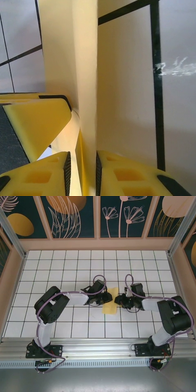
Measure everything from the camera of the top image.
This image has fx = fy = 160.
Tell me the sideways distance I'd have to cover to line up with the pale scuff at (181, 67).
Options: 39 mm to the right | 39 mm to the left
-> 39 mm to the right
